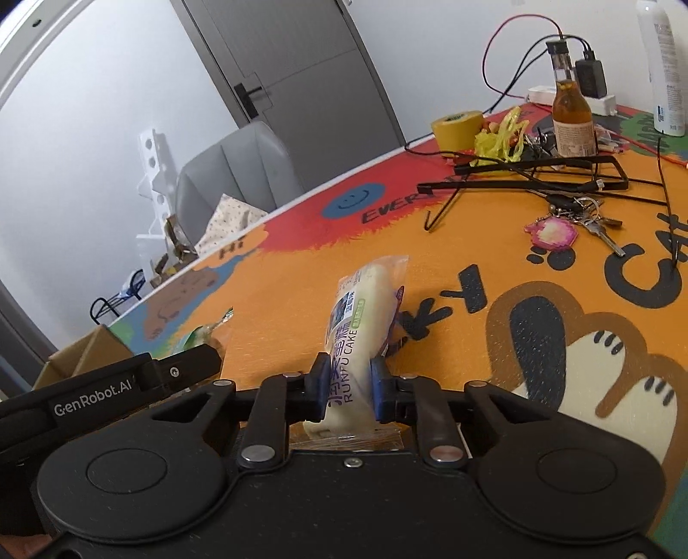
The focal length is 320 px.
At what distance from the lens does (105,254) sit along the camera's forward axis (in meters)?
1.810

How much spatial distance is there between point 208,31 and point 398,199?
1.873 m

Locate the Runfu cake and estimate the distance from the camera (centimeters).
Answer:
(357,317), 14.3 centimeters

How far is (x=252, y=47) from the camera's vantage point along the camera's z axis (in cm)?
143.0

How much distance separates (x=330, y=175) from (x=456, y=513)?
2.076 meters

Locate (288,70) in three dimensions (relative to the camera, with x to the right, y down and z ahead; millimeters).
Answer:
(-380, -1258, 1566)

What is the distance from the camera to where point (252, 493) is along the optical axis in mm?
45

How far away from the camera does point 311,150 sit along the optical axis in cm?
186.3

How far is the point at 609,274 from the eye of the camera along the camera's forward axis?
0.579ft

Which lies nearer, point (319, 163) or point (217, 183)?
point (217, 183)

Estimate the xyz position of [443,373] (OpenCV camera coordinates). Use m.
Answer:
(0.056, 0.055, 0.188)

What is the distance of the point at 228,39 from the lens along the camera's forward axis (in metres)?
1.365

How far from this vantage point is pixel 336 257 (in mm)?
347

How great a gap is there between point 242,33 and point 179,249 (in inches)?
53.28

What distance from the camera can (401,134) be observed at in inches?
74.83

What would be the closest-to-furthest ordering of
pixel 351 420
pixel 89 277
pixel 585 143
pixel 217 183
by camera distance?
pixel 351 420, pixel 585 143, pixel 217 183, pixel 89 277

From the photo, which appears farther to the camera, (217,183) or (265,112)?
(265,112)

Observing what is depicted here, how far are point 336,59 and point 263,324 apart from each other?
1.885m
